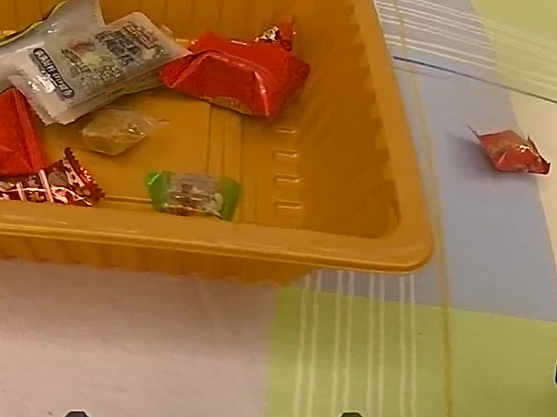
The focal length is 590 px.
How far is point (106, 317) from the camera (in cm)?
23.2
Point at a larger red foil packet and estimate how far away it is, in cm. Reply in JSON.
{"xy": [237, 72], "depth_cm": 27.3}
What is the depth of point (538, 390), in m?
0.24
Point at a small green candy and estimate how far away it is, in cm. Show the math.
Position in the image: (192, 192)
Endpoints: (148, 190), (238, 199)
Size in pixels = √((238 − 148)² + (199 − 190)²) = 90 px
True size ≈ 4.0 cm
Depth = focal length × true size / size in pixels = 590 × 4.0 / 90 = 26.2 cm
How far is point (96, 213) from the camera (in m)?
0.18
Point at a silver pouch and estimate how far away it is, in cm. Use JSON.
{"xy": [44, 57], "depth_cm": 25.8}
